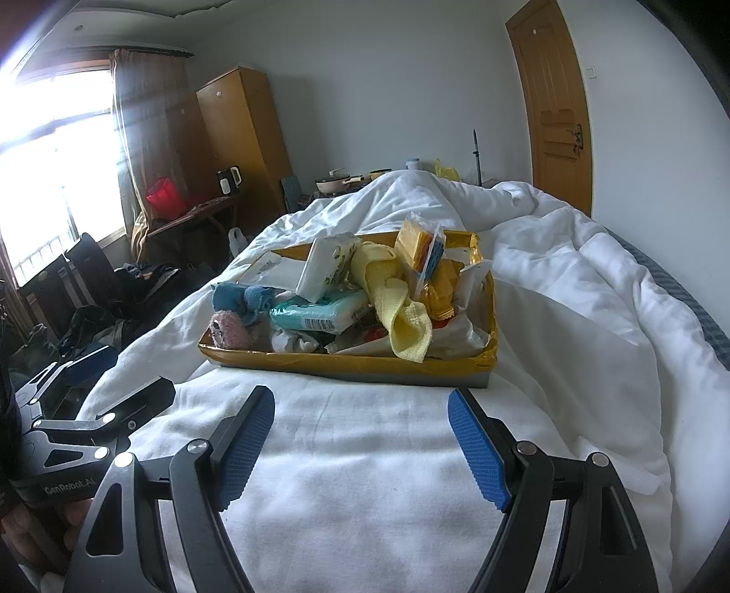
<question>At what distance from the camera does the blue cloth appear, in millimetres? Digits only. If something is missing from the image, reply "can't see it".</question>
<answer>262</answer>
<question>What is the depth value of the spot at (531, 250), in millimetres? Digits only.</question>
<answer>546</answer>
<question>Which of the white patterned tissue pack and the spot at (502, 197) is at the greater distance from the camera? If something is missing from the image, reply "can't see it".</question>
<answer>spot at (502, 197)</answer>
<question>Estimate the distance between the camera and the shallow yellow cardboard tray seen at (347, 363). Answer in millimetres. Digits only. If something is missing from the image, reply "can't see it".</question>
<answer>206</answer>
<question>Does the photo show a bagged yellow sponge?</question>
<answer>yep</answer>
